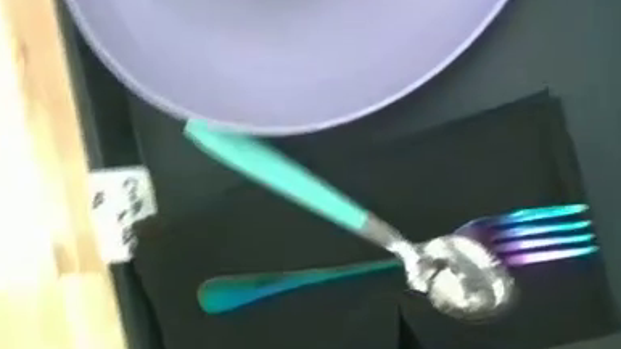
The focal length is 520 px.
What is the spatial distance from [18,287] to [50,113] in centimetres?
11.2

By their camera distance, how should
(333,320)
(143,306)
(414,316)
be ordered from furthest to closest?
(143,306)
(333,320)
(414,316)

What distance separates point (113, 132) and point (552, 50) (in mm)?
234

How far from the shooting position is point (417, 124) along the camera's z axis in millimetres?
260

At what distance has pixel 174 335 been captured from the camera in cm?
29.5

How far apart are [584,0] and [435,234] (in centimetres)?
12.8

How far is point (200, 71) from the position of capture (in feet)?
0.92

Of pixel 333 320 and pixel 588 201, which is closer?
pixel 588 201

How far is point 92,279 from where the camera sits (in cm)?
32.2

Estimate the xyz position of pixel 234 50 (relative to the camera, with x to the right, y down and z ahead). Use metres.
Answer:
(-0.039, -0.064, 0.281)

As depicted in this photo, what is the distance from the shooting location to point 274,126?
0.25 meters

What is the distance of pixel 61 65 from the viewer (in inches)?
12.98

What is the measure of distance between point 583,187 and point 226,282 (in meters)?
0.19

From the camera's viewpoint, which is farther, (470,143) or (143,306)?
(143,306)

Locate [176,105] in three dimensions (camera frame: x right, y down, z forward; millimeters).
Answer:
(-65, -33, 262)

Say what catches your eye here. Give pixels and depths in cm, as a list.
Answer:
- fork (263, 285): 27.7 cm
- black napkin (536, 201): 23.7 cm
- small white label (121, 206): 29.1 cm
- spoon (343, 214): 26.2 cm

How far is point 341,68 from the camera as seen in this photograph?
0.26 metres

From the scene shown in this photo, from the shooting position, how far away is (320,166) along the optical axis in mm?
275
